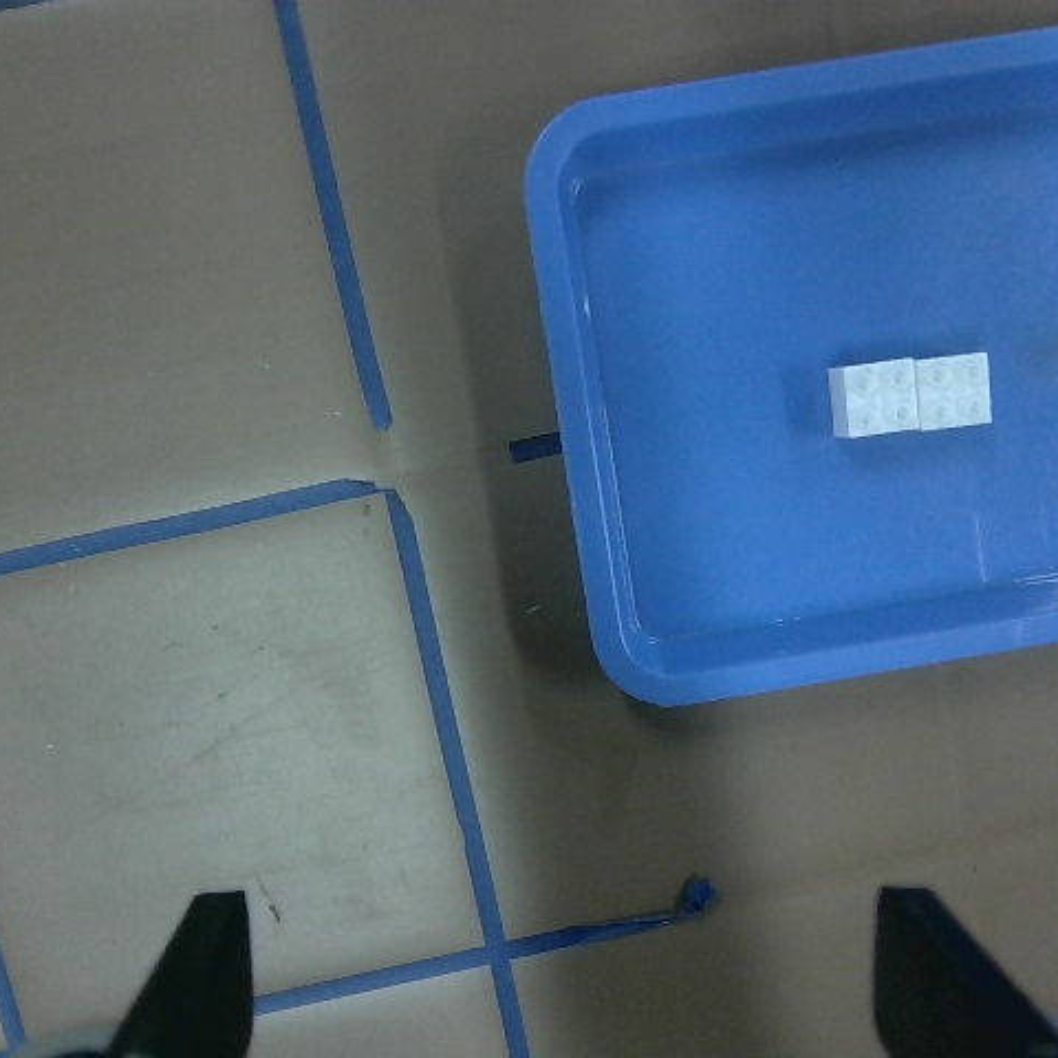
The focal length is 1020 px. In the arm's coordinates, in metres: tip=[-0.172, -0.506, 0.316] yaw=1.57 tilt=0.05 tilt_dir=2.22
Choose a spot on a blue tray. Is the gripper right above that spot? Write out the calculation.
Blue tray: at (750, 232)
Spot straight below the gripper: (492, 599)
Offset right in the image: about 0.122 m
Offset up in the image: about 0.167 m
Image right, in the arm's axes = (cos(yaw), sin(yaw)) = (cos(1.57), sin(1.57)) = (0.001, 1.000)
Image up, in the arm's axes = (-sin(yaw), cos(yaw)) = (-1.000, 0.001)
Move = offset right * image right + offset up * image up = 0.122 * (0.001, 1.000) + 0.167 * (-1.000, 0.001) = (-0.167, 0.122) m
Target = tip + move = (-0.172, -0.506) + (-0.167, 0.122) = (-0.339, -0.384) m
Distance to move = sqrt((-0.167)^2 + 0.122^2) = 0.207 m
Lined up (within 0.02 m)? 0.207 >= 0.02, so no
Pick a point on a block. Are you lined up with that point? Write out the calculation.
Block: at (871, 395)
Spot straight below the gripper: (492, 599)
Offset right in the image: about 0.172 m
Offset up in the image: about 0.091 m
Image right, in the arm's axes = (cos(yaw), sin(yaw)) = (cos(1.57), sin(1.57)) = (0.001, 1.000)
Image up, in the arm's axes = (-sin(yaw), cos(yaw)) = (-1.000, 0.001)
Move = offset right * image right + offset up * image up = 0.172 * (0.001, 1.000) + 0.091 * (-1.000, 0.001) = (-0.091, 0.172) m
Target = tip + move = (-0.172, -0.506) + (-0.091, 0.172) = (-0.263, -0.334) m
Distance to move = sqrt((-0.091)^2 + 0.172^2) = 0.195 m
Lined up (within 0.02 m)? 0.195 >= 0.02, so no
